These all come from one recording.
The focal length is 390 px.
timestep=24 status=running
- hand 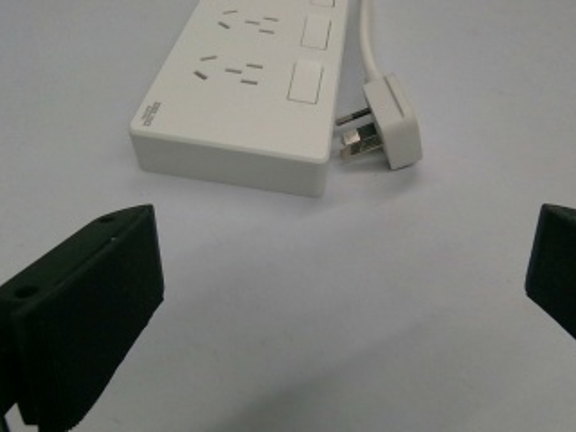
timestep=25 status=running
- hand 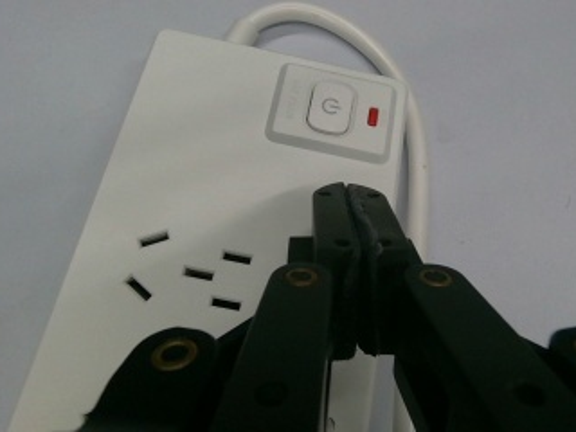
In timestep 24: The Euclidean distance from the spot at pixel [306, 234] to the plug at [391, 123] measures 0.060 m.
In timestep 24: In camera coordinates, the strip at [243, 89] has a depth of 0.186 m.
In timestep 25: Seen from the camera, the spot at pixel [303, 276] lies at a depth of 0.074 m.
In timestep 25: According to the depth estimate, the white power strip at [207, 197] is 0.114 m from the camera.
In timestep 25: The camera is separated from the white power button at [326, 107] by 0.121 m.
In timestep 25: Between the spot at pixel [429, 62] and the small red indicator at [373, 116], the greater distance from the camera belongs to the spot at pixel [429, 62].
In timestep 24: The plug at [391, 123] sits 0.166 m from the camera.
